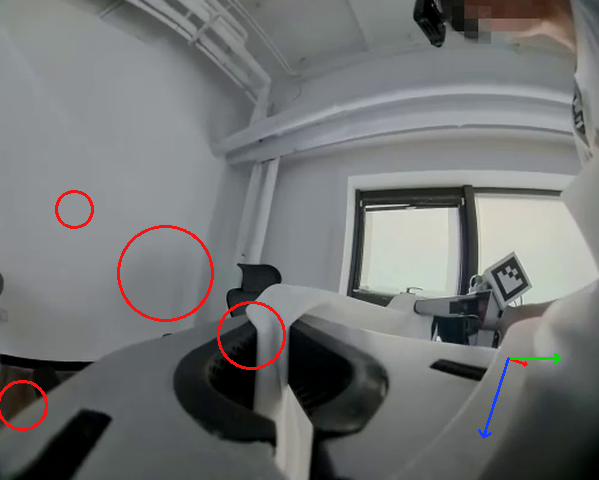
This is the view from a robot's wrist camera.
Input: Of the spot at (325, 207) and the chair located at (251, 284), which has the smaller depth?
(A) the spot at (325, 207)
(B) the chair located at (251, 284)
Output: B
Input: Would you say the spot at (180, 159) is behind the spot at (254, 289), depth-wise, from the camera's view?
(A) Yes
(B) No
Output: A
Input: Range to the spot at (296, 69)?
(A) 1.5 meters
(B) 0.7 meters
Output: A
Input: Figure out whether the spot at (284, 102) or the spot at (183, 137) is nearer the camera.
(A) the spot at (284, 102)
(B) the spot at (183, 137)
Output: B
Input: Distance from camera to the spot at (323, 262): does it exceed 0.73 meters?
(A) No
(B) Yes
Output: B
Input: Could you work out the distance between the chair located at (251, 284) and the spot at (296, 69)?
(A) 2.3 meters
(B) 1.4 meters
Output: A
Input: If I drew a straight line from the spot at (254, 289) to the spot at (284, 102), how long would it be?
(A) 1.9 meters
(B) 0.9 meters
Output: A
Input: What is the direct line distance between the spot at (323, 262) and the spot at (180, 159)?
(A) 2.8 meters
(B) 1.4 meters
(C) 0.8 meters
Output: B
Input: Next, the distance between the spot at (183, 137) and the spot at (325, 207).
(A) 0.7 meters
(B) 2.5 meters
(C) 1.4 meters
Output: C
